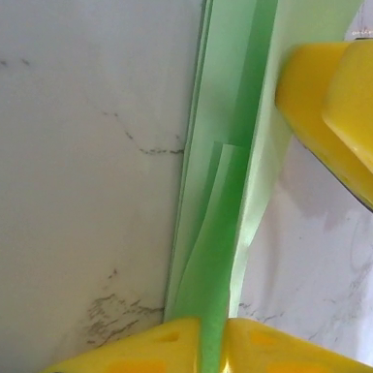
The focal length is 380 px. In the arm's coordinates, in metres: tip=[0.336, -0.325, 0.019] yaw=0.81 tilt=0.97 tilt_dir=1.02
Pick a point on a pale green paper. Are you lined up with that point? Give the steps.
Pale green paper: pixel (227, 182)
Spot straight below the gripper: (214, 337)
Gap right in the image ≈ 0.010 m
Gap up in the image ≈ 0.037 m
Image right, in the arm's axes = (cos(yaw), sin(yaw)) = (cos(0.81), sin(0.81)) = (0.689, 0.724)
Image up, in the arm's axes = (-sin(yaw), cos(yaw)) = (-0.724, 0.689)
Move = gap right × image right + gap up × image up = 0.010 × (0.689, 0.724) + 0.037 × (-0.724, 0.689) = (-0.020, 0.033) m
Target = tip + move = (0.336, -0.325) + (-0.020, 0.033) = (0.316, -0.292) m
Distance to move = √((-0.020)² + 0.033²) = 0.039 m
Lined up (within 0.02 m)? 0.039 ≥ 0.02, so no
